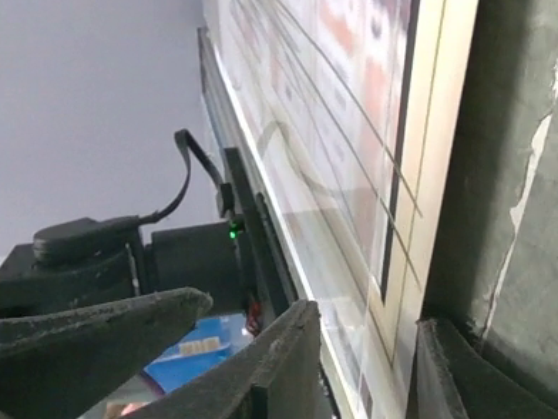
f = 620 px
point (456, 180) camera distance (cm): 12.5
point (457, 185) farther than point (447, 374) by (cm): 3.4
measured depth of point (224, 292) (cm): 40.0
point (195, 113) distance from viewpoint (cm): 69.1
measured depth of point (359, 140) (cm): 17.0
